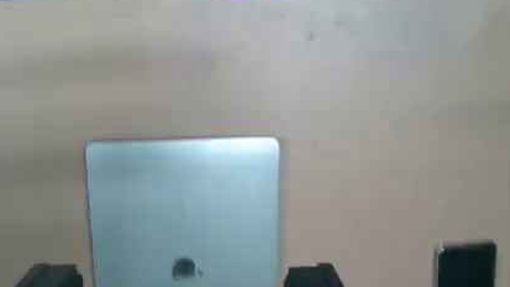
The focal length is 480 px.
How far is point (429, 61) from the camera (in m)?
0.53
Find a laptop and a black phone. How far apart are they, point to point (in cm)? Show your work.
Laptop: pixel (184, 212), depth: about 54.1 cm
Black phone: pixel (464, 267), depth: about 58.2 cm
Offset across the image: about 34.9 cm
Depth offset = 58.2 - 54.1 = 4.1 cm
Distance = sqrt(offset across the image^2 + depth offset^2) = sqrt(34.9^2 + 4.1^2) = 35.1 cm
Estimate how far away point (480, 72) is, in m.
0.53
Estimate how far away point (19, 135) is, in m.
0.52
